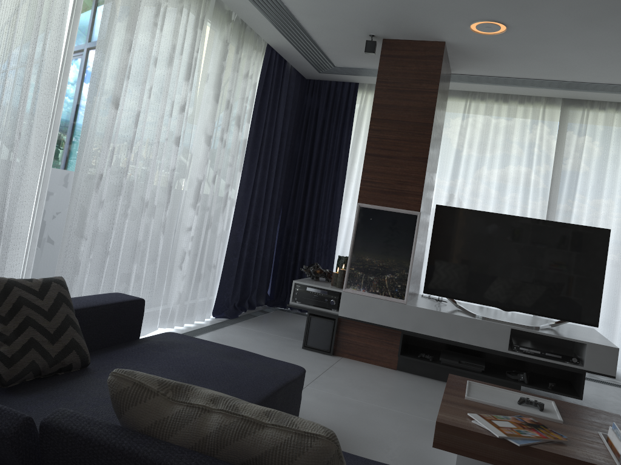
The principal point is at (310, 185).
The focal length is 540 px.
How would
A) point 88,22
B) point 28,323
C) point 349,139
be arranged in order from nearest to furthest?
point 28,323 → point 88,22 → point 349,139

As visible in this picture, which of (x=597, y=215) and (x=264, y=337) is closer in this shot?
(x=264, y=337)

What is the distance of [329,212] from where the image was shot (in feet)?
19.0

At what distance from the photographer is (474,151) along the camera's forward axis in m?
5.51

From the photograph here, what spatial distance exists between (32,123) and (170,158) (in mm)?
1173

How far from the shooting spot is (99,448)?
939 millimetres

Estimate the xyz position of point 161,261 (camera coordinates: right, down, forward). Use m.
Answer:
(-1.08, 0.56, 3.90)

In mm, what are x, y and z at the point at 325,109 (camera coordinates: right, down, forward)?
(172, -839, 5947)

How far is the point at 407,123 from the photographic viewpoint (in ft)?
13.8

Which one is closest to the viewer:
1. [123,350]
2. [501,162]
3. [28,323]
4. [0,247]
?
[28,323]

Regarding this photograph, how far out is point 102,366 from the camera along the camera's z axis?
2.12m

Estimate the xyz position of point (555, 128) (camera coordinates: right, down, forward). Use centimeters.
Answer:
(240, -55, 526)

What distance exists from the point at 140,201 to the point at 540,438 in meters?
2.64

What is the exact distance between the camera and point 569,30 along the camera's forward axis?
3.60 m

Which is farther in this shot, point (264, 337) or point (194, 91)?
point (264, 337)

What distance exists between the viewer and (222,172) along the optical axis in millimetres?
4609

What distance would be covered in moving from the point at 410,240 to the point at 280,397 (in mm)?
2041

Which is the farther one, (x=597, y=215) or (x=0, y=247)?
(x=597, y=215)

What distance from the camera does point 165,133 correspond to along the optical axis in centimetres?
371

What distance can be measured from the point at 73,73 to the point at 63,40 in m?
0.35

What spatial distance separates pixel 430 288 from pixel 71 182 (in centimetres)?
268

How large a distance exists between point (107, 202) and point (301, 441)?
270cm

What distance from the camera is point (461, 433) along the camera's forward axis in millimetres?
2033
